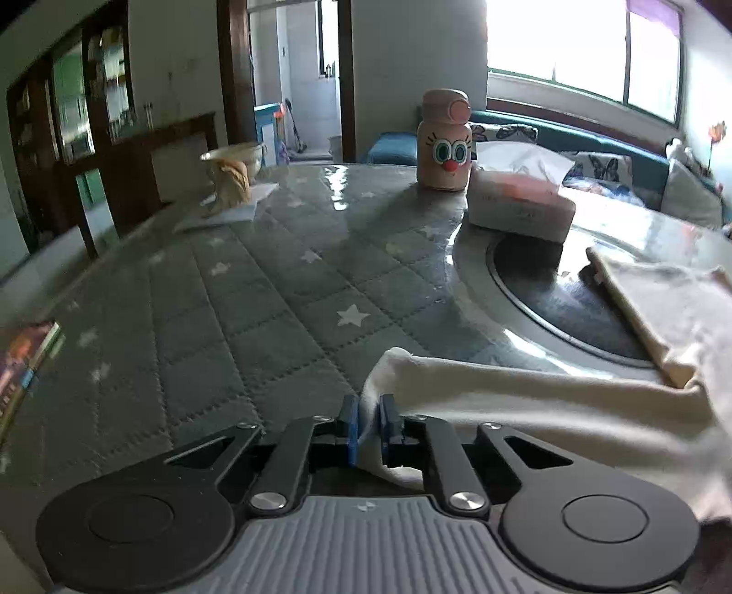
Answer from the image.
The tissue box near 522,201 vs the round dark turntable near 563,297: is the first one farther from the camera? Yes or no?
Yes.

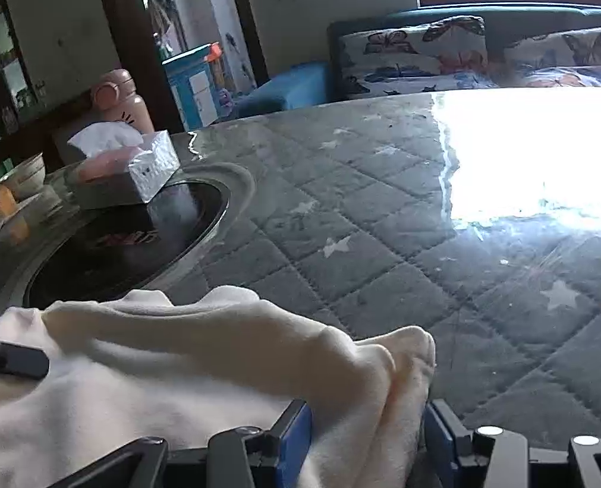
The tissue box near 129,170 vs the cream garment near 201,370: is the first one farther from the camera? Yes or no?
Yes.

